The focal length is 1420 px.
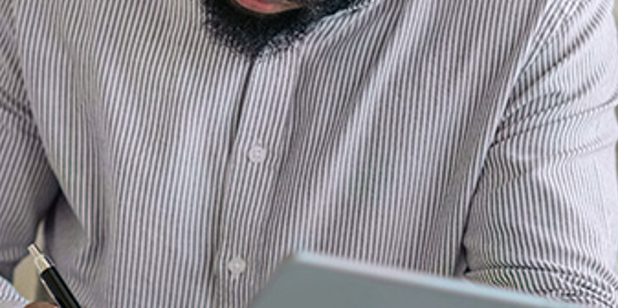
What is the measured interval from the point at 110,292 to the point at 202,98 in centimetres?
20

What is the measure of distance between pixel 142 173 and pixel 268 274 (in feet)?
0.50

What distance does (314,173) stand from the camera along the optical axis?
1.33 metres

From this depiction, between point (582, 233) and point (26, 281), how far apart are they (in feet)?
2.21

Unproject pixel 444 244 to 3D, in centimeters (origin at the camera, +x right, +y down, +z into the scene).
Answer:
(13, 8, 132)

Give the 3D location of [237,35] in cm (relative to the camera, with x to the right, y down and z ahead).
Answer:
(-7, -11, 135)

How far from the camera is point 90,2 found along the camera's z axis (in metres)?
1.40

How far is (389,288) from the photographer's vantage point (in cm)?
82

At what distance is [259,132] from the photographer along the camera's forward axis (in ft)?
4.41

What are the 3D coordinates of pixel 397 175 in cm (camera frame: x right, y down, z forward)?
(8, 2, 133)

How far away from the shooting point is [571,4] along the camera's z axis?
1336 millimetres

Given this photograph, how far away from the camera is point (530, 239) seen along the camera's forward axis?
1218 millimetres

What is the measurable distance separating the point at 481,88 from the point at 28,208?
0.47 meters

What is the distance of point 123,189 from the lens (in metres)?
1.35

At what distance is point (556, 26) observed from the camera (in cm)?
132

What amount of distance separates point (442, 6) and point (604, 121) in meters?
0.19

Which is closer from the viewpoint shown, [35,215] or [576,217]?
[576,217]

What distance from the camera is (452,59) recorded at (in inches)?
52.5

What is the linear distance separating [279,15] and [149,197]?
0.69ft

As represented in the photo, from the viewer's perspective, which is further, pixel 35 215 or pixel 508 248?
pixel 35 215
